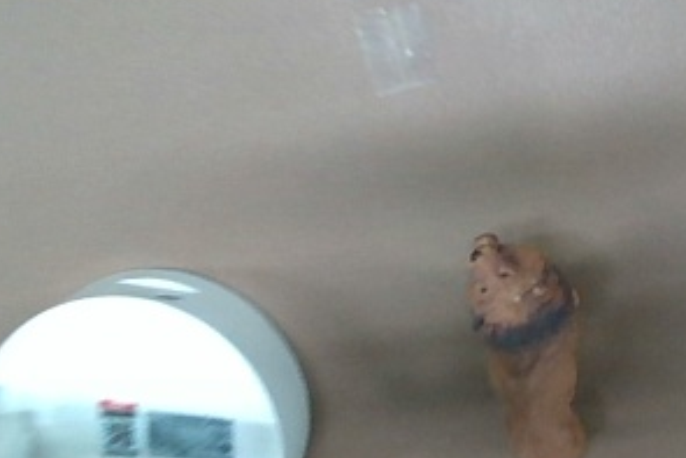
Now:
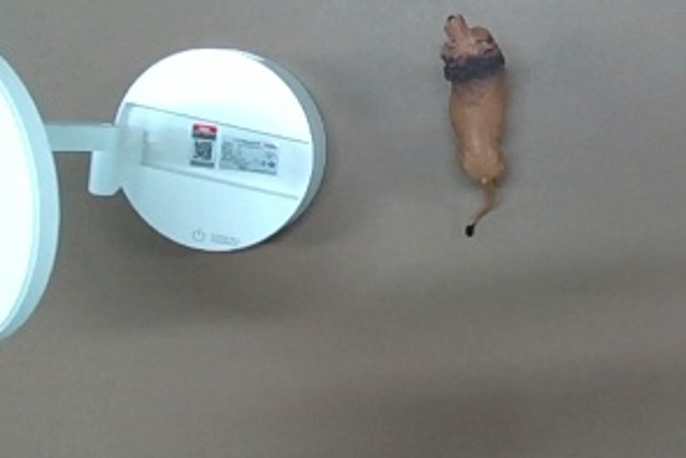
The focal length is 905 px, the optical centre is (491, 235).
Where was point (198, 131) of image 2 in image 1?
[108, 408]
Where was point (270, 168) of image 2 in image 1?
[224, 453]
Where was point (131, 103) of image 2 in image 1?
[2, 379]
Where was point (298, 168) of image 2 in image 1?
[265, 451]
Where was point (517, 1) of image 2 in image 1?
[581, 161]
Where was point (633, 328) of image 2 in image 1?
out of view
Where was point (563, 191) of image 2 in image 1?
[674, 438]
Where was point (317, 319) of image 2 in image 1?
out of view
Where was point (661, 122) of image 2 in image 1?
out of view
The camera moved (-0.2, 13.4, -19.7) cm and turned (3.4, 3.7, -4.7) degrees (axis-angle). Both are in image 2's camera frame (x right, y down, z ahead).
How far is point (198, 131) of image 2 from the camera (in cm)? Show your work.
In image 1: (108, 408)
Lens distortion: small
Without the rotation = (108, 408) rotated by (-3.4, -3.7, 4.7) degrees = (16, 435)
Parallax in y = 435 - 131 = 304 px
Pixels from centre = 435 - 235 = 200 px
Depth = (focal length · move down - pixels from centre · move ahead) / parallax = (905 · 13.4 - 200 · (-19.7)) / 304 = (12127 - (-3940)) / 304 = 16067 / 304 = 52.9 cm
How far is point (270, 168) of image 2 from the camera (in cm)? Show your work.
In image 1: (224, 453)
Lens distortion: small
Without the rotation = (224, 453) rotated by (-3.4, -3.7, 4.7) degrees = (134, 490)
Parallax in y = 490 - 168 = 322 px
Pixels from centre = 490 - 235 = 255 px
Depth = (focal length · move down - pixels from centre · move ahead) / parallax = (905 · 13.4 - 255 · (-19.7)) / 322 = (12127 - (-5023.5)) / 322 = 17150.5 / 322 = 53.3 cm
